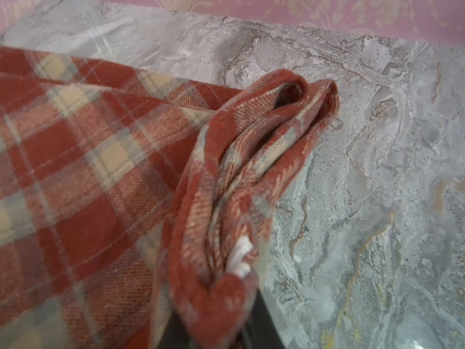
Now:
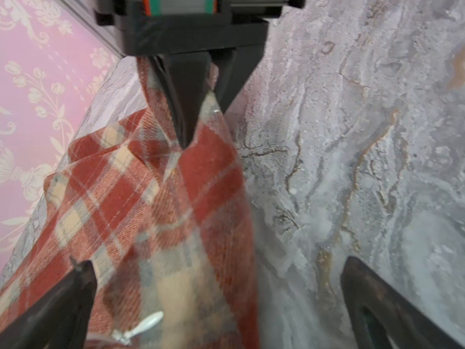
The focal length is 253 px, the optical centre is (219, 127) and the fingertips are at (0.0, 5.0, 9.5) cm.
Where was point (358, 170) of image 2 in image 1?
[360, 257]
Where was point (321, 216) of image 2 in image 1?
[325, 295]
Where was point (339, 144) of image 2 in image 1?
[344, 226]
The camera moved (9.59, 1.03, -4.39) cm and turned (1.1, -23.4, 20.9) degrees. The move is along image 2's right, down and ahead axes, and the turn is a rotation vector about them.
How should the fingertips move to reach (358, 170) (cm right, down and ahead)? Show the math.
Same point in image 1: (360, 257)
Lens distortion: small
With the camera's turn undone = (360, 257) rotated by (-1.1, 23.4, -20.9) degrees = (621, 216)
Disparity in x = 621 − 358 = 263 px
Pixels from centre = 621 − 219 = 402 px
Depth = (focal length × move right − pixels from centre × move ahead) ÷ disparity = (253 × 9.59 − 402 × (-4.39)) ÷ 263 = (2426.27 − (-1764.78)) ÷ 263 = 4191.05 ÷ 263 = 15.9 cm
Right of the camera = (x − centre x) × depth ÷ focal length = (358 − 219) × 15.9 ÷ 253 = 8.7 cm
Down from the camera = (y − centre y) × depth ÷ focal length = (170 − 127) × 15.9 ÷ 253 = 2.7 cm
Offset = (right, down, depth) − fingertips = (8.7, 2.7, 15.9) − (0.0, 5.0, 9.5) = (8.7, -2.3, 6.4) cm
Would the fingertips close on that exact spot? no
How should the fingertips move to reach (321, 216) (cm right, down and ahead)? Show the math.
Same point in image 1: (325, 295)
Lens distortion: small
With the camera's turn undone = (325, 295) rotated by (-1.1, 23.4, -20.9) degrees = (574, 279)
Disparity in x = 574 − 321 = 253 px
Pixels from centre = 574 − 219 = 355 px
Depth = (focal length × move right − pixels from centre × move ahead) ÷ disparity = (253 × 9.59 − 355 × (-4.39)) ÷ 253 = (2426.27 − (-1558.45)) ÷ 253 = 3984.72 ÷ 253 = 15.7 cm
Right of the camera ≈ 6.4 cm
Down from the camera ≈ 5.3 cm
Offset = (right, down, depth) − fingertips = (6.4, 5.3, 15.7) − (0.0, 5.0, 9.5) = (6.4, 0.3, 6.2) cm
Would the fingertips close on that exact spot? no
